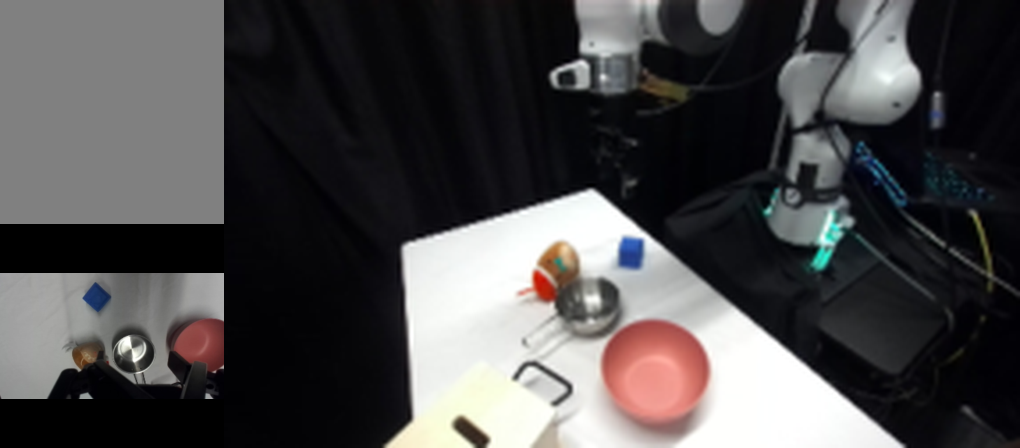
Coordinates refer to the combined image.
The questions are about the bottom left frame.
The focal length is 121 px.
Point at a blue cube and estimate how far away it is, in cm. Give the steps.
Pixel: (96, 296)
Opposite edges: (89, 290), (104, 304)
Span in pixels = √((104 − 89)² + (304 − 290)²) = 21 px
Real span ≈ 5.5 cm
Depth = focal length × real span / span in pixels = 121 × 5.5 / 21 = 31.7 cm
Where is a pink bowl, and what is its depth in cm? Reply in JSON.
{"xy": [200, 344], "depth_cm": 40.2}
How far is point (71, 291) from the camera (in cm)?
36.9
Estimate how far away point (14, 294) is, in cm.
37.3
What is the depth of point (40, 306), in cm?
38.3
